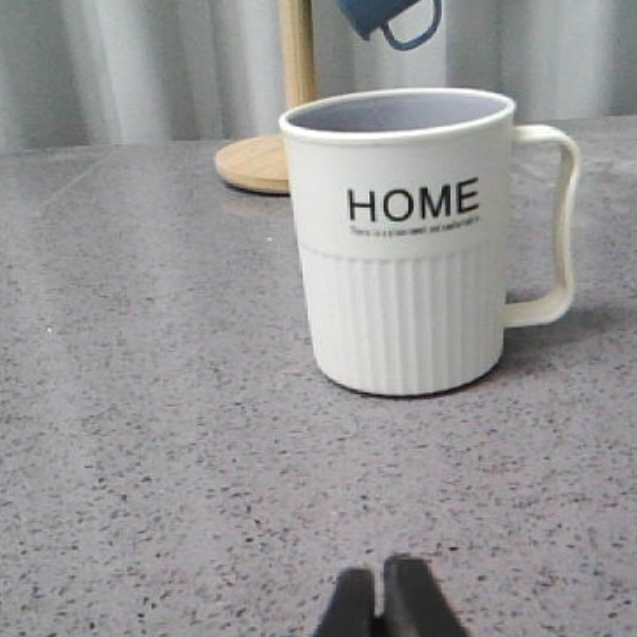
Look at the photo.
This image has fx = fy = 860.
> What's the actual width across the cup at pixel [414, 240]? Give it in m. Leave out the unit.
0.104
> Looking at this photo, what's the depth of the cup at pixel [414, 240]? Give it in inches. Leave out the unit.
11.4
